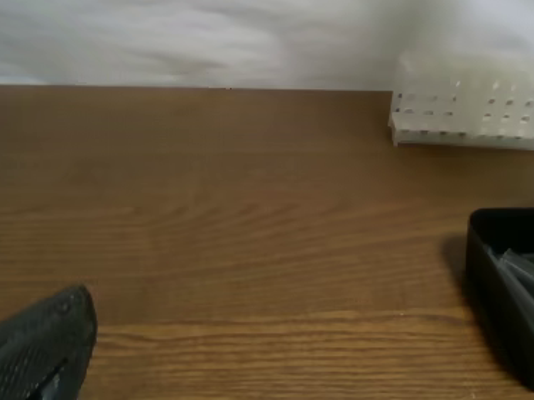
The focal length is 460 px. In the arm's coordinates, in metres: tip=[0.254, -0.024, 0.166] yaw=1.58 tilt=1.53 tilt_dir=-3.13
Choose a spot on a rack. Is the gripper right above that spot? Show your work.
Rack: pixel (476, 102)
Spot straight below the gripper: below the image
Gap right in the image ≈ 0.170 m
Gap up in the image ≈ 0.398 m
Image right, in the arm's axes = (cos(yaw), sin(yaw)) = (cos(1.58), sin(1.58)) = (-0.009, 1.000)
Image up, in the arm's axes = (-sin(yaw), cos(yaw)) = (-1.000, -0.009)
Move = gap right × image right + gap up × image up = 0.170 × (-0.009, 1.000) + 0.398 × (-1.000, -0.009) = (-0.400, 0.166) m
Goal = tip + move = (0.254, -0.024) + (-0.400, 0.166) = (-0.146, 0.142) m
Length of the move = √((-0.400)² + 0.166²) = 0.433 m
Lined up (within 0.02 m)? 0.433 ≥ 0.02, so no
